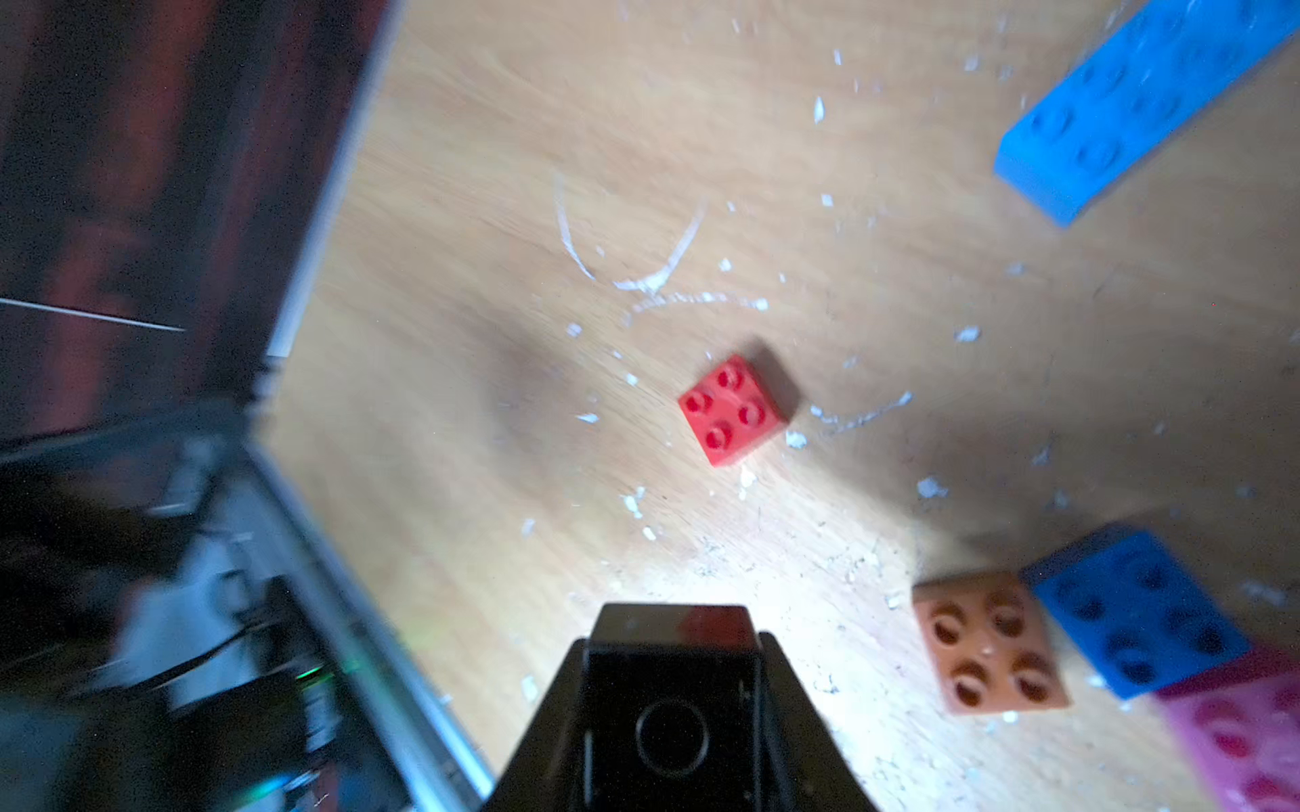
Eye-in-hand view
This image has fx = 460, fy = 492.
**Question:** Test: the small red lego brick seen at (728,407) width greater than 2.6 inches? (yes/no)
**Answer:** No.

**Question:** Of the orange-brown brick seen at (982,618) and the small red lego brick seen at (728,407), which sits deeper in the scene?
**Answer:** small red lego brick

